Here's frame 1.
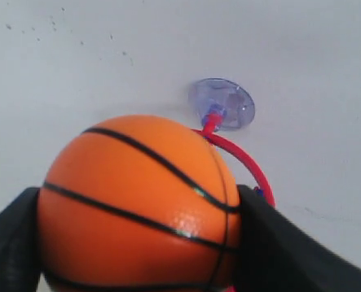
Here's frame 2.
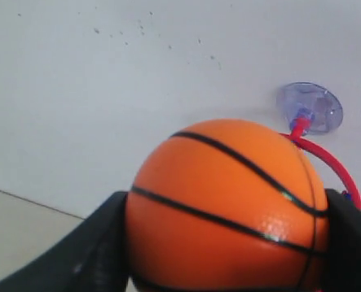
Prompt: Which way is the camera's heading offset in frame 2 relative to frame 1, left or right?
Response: Left.

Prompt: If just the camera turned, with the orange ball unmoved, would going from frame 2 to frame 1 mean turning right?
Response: Yes.

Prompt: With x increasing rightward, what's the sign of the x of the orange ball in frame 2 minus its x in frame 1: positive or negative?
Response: Positive.

